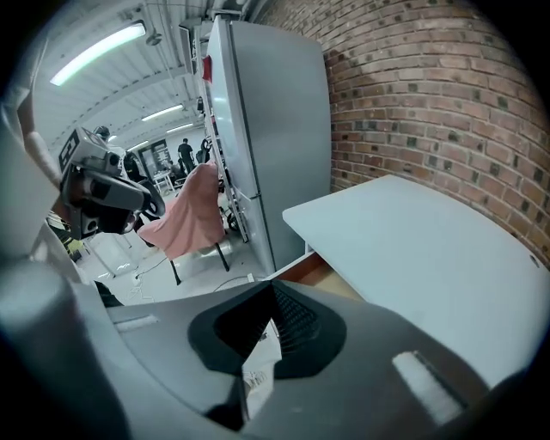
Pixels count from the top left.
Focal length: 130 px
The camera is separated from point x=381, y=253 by 18.2 centimeters.
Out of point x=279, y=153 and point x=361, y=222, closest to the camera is point x=361, y=222.
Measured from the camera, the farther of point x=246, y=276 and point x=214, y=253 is point x=214, y=253.
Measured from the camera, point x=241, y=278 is 102.5 centimeters away.
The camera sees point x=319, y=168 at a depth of 70.5 centimeters.
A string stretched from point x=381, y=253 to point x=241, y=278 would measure 106.2 centimeters.
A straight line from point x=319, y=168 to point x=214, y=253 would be 129.2 centimeters long.
